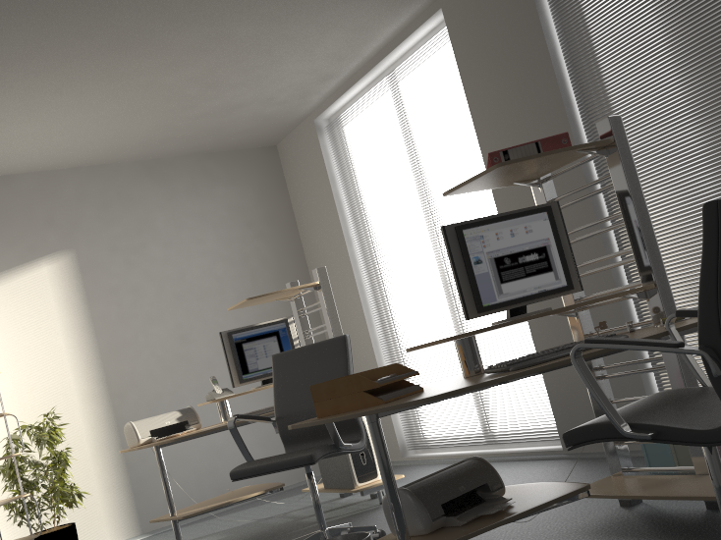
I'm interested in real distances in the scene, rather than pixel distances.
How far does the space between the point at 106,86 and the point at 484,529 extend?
4.06 meters

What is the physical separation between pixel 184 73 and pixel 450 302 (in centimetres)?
243

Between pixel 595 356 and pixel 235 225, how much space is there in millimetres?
5151

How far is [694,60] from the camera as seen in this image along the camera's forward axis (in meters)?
4.08

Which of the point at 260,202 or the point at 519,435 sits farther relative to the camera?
the point at 260,202

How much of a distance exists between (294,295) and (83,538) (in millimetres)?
2485

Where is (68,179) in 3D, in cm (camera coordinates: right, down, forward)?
(-234, -73, 708)

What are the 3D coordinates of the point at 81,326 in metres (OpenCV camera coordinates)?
(-2.19, 0.44, 6.88)

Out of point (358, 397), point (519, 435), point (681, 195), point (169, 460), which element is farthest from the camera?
point (169, 460)

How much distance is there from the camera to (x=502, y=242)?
11.1 ft

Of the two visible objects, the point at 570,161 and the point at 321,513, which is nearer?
the point at 570,161

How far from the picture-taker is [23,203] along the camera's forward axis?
22.6ft

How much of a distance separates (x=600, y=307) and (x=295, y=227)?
371 cm

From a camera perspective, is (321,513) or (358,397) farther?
(321,513)

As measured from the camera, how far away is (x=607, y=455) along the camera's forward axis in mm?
3707

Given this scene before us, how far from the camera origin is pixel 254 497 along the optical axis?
5.32 meters

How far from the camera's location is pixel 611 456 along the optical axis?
3.69 metres

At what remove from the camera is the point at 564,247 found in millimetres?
3461

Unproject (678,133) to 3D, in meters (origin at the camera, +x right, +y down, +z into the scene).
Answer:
(1.55, -0.67, 4.23)

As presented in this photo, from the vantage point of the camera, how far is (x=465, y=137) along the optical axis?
568cm

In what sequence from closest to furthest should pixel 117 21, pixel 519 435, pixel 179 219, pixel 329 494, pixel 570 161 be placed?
pixel 570 161
pixel 117 21
pixel 519 435
pixel 329 494
pixel 179 219

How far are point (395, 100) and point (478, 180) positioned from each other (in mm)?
3003

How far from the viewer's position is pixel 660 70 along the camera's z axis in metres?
4.26
